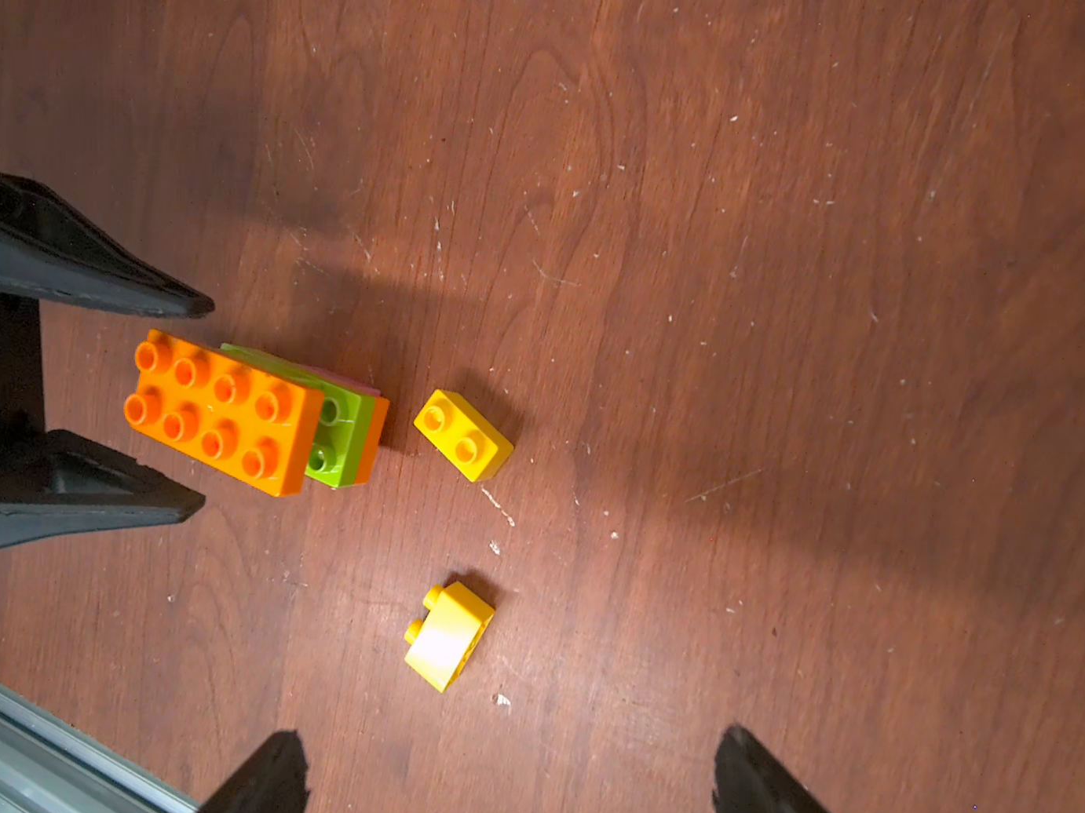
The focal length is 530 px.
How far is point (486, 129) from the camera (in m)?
0.199
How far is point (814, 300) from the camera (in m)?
0.166
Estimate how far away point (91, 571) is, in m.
0.277
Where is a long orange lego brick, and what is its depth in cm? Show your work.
Pixel: (210, 406)
Opposite edges: (203, 461), (240, 362)
Span in pixels = √((240 - 203)² + (461 - 362)²) = 106 px
True span ≈ 3.2 cm
Depth = focal length × true span / span in pixels = 530 × 3.2 / 106 = 16.0 cm
